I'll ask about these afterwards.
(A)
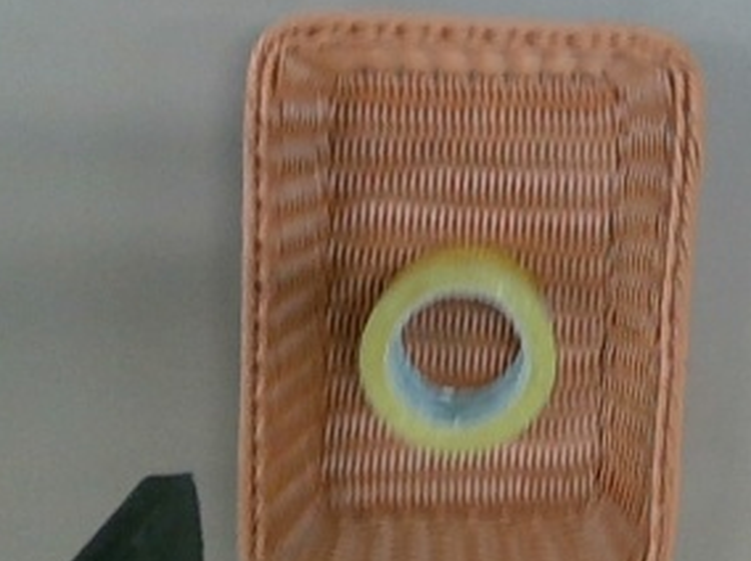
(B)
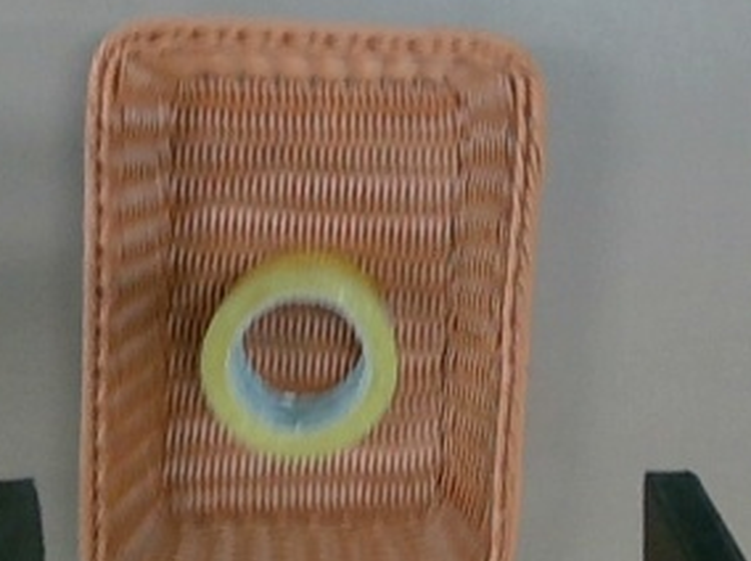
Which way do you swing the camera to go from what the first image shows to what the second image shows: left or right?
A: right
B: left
A
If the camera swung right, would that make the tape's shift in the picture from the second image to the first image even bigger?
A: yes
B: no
B
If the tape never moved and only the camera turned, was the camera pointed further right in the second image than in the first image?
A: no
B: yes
B
